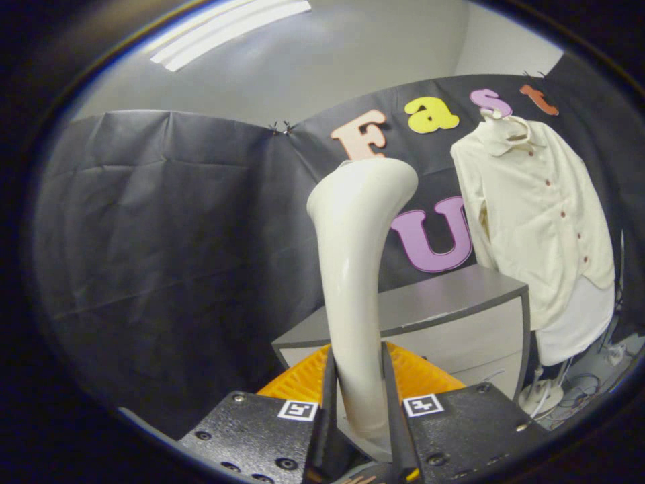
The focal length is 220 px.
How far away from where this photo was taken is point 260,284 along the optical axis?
61.8 centimetres

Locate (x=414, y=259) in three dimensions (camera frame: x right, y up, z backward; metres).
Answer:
(0.363, -0.080, -0.813)

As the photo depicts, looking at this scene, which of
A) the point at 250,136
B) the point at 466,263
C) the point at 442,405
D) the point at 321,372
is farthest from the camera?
the point at 250,136

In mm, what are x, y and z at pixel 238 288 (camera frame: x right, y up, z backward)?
(-236, -140, -566)

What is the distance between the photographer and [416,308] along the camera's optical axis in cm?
36.2

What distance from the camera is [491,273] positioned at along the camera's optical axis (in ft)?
1.237

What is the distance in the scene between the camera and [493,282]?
1.052ft

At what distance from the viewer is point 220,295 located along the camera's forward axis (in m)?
0.516

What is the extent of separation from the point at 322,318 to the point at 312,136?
36.08 inches

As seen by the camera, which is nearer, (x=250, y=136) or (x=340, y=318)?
(x=340, y=318)

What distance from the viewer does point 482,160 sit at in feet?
1.303

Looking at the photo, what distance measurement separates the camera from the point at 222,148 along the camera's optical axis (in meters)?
0.647

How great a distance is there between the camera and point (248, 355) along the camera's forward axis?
0.505 m

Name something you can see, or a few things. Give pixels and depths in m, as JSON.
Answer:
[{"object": "cream button-up shirt", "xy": [539, 222], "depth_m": 0.316}, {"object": "cream garment steamer", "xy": [355, 269], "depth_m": 0.129}, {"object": "grey table", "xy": [436, 302], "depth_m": 0.353}]

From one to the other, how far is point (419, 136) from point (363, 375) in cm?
96.3

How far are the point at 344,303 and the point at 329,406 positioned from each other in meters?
0.070

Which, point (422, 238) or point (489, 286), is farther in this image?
point (422, 238)

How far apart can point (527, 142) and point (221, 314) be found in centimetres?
95.4
